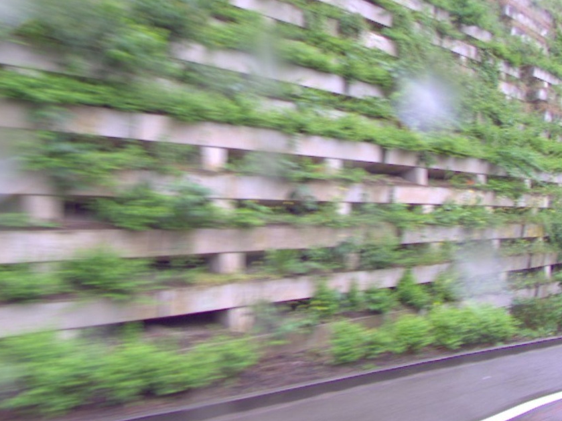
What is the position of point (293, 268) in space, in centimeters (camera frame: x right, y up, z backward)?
(14, -67, -815)

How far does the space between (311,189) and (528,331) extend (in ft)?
15.7

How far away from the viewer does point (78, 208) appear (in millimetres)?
6413

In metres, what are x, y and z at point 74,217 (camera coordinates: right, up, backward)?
(-1.97, -0.05, -6.14)

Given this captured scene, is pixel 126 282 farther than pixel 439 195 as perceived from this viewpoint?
No

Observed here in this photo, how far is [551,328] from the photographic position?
1154 cm

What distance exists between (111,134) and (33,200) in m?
1.19

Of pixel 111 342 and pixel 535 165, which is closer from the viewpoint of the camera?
pixel 111 342

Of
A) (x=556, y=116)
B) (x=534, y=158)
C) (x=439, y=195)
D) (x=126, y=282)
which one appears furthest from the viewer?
(x=556, y=116)

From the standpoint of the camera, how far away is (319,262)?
8907mm

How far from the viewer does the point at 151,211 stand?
6459 mm

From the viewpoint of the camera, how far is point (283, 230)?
27.0ft

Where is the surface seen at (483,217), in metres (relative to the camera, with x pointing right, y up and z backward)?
(3.44, -0.15, -12.47)

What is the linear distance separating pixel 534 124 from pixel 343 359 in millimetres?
11830

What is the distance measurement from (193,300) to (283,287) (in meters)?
1.50

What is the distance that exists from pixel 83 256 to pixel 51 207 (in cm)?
53

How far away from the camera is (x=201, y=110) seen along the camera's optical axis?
24.2 ft

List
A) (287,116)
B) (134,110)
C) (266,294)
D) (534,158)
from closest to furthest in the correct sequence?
(134,110) → (266,294) → (287,116) → (534,158)

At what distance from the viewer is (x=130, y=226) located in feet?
20.6

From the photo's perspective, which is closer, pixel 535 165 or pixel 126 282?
pixel 126 282

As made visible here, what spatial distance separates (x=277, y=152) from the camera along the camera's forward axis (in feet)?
28.0

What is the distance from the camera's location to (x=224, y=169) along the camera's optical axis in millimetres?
7700

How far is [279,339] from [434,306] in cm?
458
